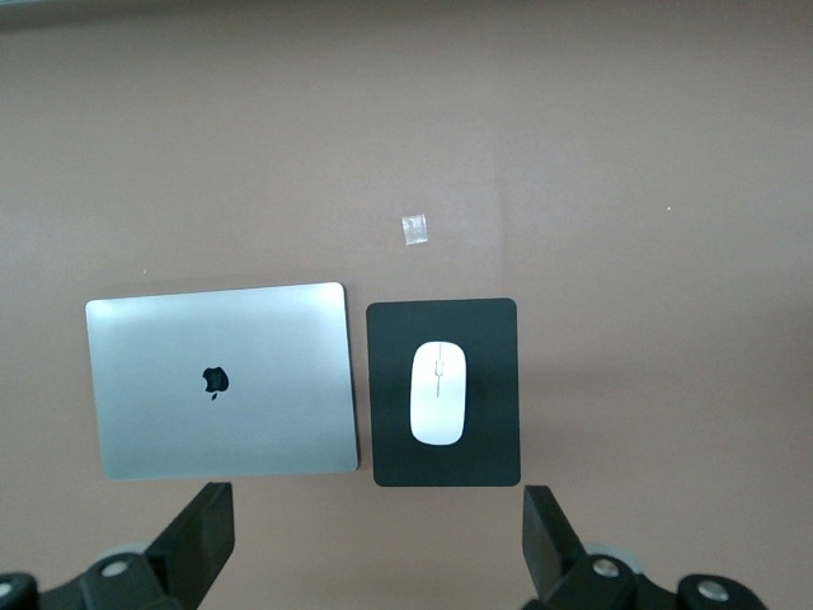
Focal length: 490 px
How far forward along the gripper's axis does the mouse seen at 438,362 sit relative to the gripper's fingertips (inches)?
Around 14.0 in forward.
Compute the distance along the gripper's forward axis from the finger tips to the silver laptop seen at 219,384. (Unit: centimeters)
Around 38.3 cm forward.
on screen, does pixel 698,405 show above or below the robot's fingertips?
Pixel 698,405 appears above the robot's fingertips in the picture.
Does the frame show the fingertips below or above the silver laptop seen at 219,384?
The fingertips appear below the silver laptop seen at 219,384 in the frame.
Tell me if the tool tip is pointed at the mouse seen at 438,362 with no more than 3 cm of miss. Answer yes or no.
no
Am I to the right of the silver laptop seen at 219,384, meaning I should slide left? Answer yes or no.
yes
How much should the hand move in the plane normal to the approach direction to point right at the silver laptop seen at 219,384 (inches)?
It's 8.1 in left and 2.1 in down in the gripper's frame.
